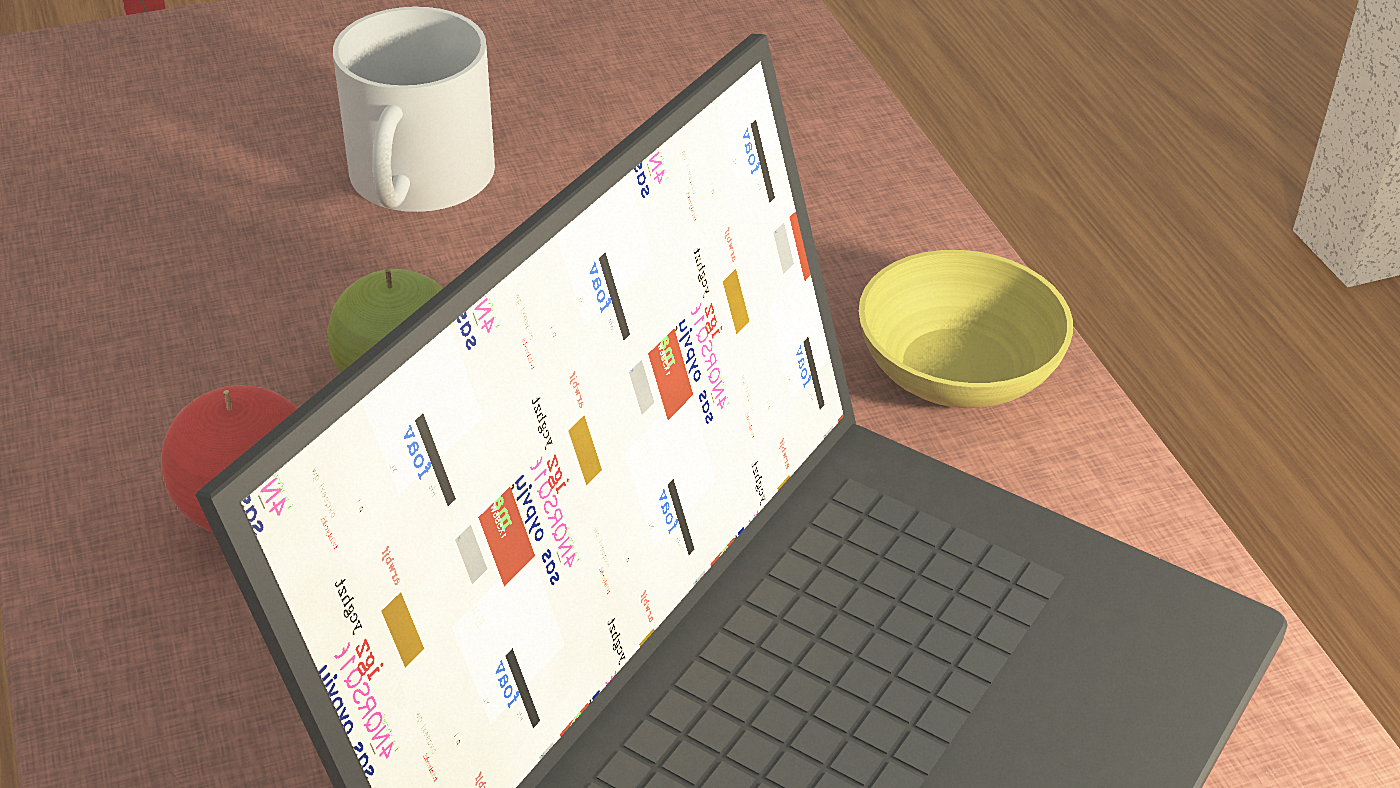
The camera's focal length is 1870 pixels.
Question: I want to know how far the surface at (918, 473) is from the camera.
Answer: Approximately 89.1 centimetres.

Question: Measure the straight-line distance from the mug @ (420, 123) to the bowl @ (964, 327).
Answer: Approximately 31.3 centimetres.

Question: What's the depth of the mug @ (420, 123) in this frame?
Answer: Approximately 101.8 centimetres.

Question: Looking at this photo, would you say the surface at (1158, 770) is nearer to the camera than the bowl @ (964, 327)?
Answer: Yes.

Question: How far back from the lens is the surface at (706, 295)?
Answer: Approximately 80.0 centimetres.

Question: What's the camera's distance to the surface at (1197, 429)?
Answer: Approximately 210.7 centimetres.

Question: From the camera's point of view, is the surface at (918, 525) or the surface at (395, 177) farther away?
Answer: The surface at (395, 177).

